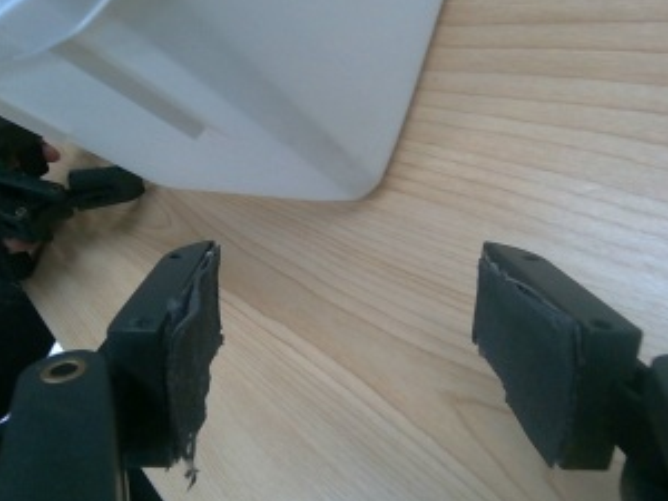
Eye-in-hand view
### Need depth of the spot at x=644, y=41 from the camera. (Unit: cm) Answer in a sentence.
The z-distance from the camera to the spot at x=644, y=41 is 15.2cm.

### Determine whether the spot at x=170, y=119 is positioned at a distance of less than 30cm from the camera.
yep

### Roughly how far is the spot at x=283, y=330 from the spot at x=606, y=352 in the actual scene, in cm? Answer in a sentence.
The real-world distance between the spot at x=283, y=330 and the spot at x=606, y=352 is approximately 13.6cm.

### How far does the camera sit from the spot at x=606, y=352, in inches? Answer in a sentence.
Seen from the camera, the spot at x=606, y=352 lies at a depth of 2.7in.

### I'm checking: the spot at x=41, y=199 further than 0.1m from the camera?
yep

